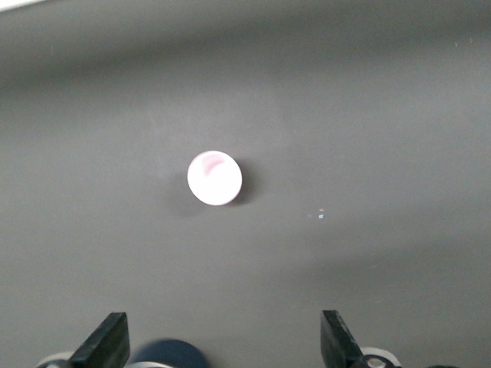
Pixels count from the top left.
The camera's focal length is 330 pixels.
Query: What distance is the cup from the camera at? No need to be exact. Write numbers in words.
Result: Five hundred forty-eight millimetres.
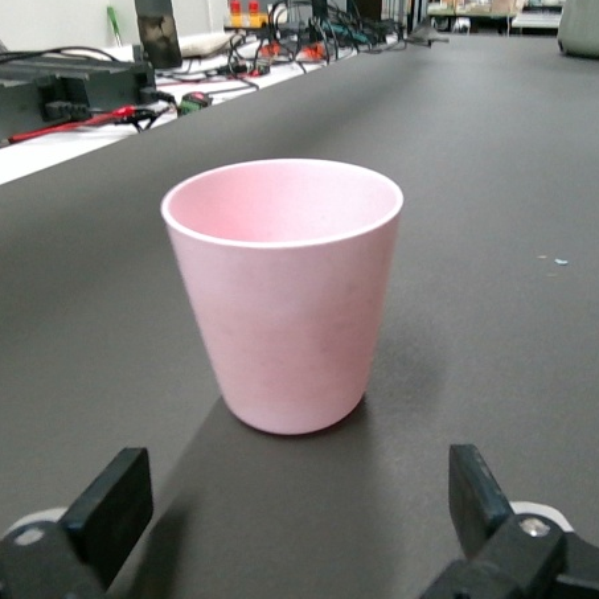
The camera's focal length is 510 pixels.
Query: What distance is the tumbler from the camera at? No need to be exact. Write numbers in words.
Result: One hundred forty-six millimetres.
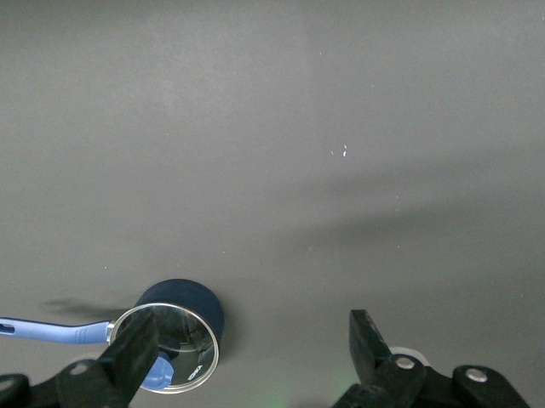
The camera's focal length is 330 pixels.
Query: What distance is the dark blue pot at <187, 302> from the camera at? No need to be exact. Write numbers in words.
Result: Five hundred twenty-four millimetres.
